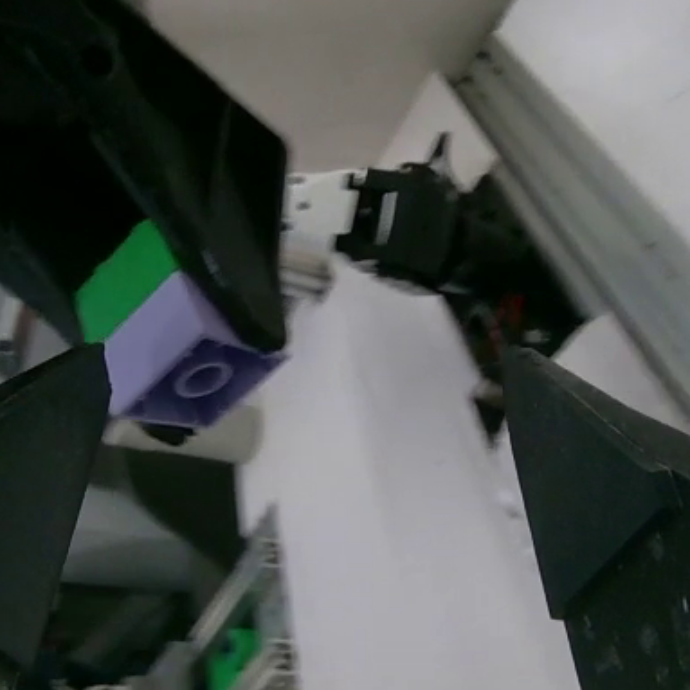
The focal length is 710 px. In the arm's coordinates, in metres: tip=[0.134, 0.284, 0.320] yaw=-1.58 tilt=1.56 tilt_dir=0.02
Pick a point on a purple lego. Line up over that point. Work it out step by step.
Purple lego: at (181, 370)
Where the gripper would land: right of the image
Error right in the image ≈ -0.025 m
Error up in the image ≈ 0.006 m
Image right, in the arm's axes = (cos(yaw), sin(yaw)) = (cos(-1.58), sin(-1.58)) = (-0.009, -1.000)
Image up, in the arm's axes = (-sin(yaw), cos(yaw)) = (1.000, -0.009)
Move = error right × image right + error up × image up = -0.025 × (-0.009, -1.000) + 0.006 × (1.000, -0.009) = (0.006, 0.025) m
Goal = tip + move = (0.134, 0.284) + (0.006, 0.025) = (0.140, 0.309) m
Distance to move = √(0.006² + 0.025²) = 0.026 m
Lined up before moving (within 0.02 m)? 0.026 ≥ 0.02, so no
